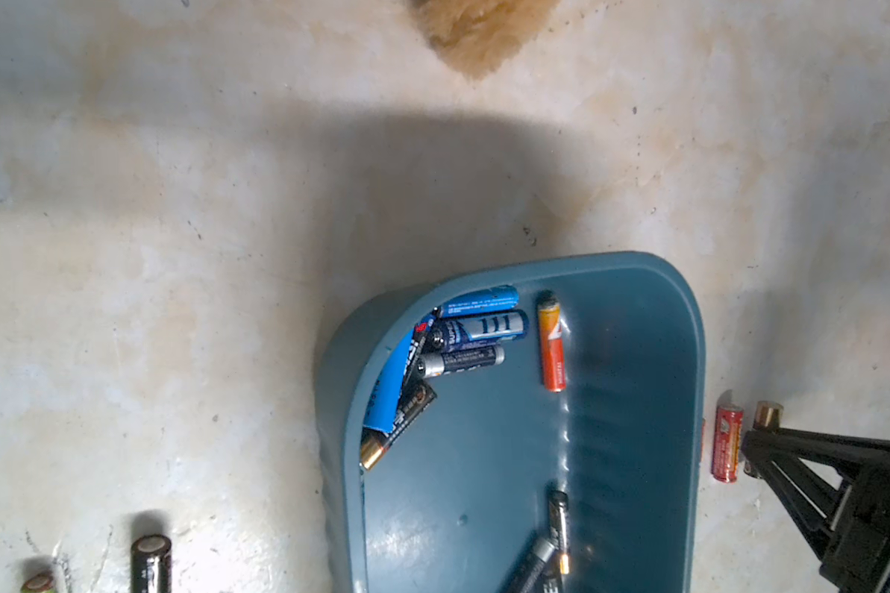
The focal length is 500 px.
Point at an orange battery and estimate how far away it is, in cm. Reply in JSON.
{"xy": [547, 312], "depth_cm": 24.3}
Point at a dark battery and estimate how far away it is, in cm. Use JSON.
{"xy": [154, 548], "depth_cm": 18.1}
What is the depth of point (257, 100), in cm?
18.1
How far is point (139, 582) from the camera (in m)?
0.178
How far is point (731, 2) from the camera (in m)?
0.279
